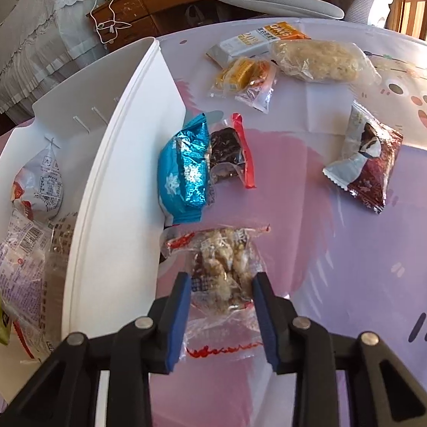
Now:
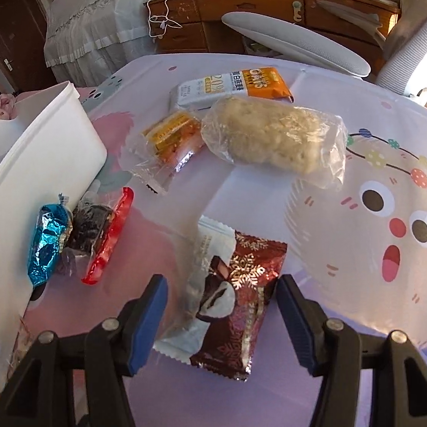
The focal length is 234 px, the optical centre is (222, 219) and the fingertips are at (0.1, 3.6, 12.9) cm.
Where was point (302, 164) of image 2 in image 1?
[352, 72]
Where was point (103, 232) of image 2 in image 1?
[242, 145]
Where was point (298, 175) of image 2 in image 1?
[348, 81]
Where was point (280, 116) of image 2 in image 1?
[326, 46]
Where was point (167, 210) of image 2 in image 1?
[279, 120]
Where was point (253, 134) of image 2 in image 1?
[319, 58]
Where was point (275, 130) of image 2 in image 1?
[330, 54]
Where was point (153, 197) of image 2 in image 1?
[260, 117]
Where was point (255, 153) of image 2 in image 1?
[321, 71]
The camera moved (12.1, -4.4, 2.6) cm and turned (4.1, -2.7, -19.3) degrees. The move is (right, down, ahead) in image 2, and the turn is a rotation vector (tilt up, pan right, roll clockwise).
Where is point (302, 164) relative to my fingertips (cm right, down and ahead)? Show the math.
Same point in image 1: (352, 72)
Lens distortion: too large to triangulate
Estimated depth ~ 14.0 cm
Right of the camera ~ 5.1 cm
Down from the camera ~ -3.5 cm
From the fingertips = (right, down, depth) - fingertips = (5.1, -3.5, 14.0) - (0.1, 3.6, 12.9) = (5.0, -7.1, 1.1) cm
Would closing now pinch that exact spot? no
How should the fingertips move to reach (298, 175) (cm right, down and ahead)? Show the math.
Same point in image 1: (348, 81)
Lens distortion: too large to triangulate
Estimated depth ~ 16.0 cm
Right of the camera ~ 5.5 cm
Down from the camera ~ -3.2 cm
From the fingertips = (right, down, depth) - fingertips = (5.5, -3.2, 16.0) - (0.1, 3.6, 12.9) = (5.4, -6.8, 3.1) cm
Would closing now pinch that exact spot? no
